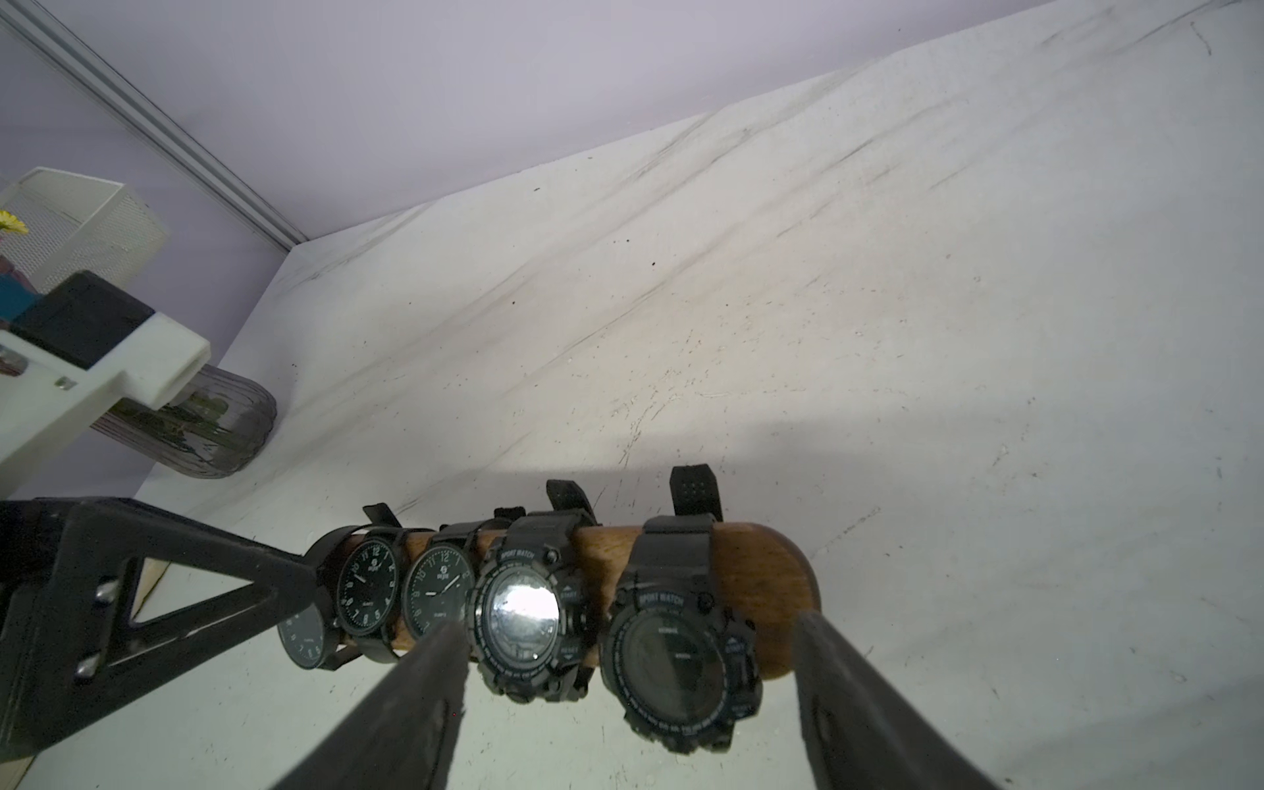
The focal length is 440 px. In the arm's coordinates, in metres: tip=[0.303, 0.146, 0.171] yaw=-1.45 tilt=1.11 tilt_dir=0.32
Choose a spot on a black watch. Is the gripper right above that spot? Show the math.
Black watch: pixel (678, 646)
Going straight down, the gripper lands at: (695, 664)
Offset right in the image ≈ -0.004 m
Offset up in the image ≈ 0.005 m
Image right, in the arm's axes = (cos(yaw), sin(yaw)) = (cos(-1.45), sin(-1.45)) = (0.121, -0.993)
Image up, in the arm's axes = (-sin(yaw), cos(yaw)) = (0.993, 0.121)
Move = offset right × image right + offset up × image up = -0.004 × (0.121, -0.993) + 0.005 × (0.993, 0.121) = (0.004, 0.005) m
Target = tip + move = (0.303, 0.146) + (0.004, 0.005) = (0.307, 0.151) m
Distance to move = √(0.004² + 0.005²) = 0.006 m
Lined up (within 0.02 m)? 0.006 < 0.02, so yes
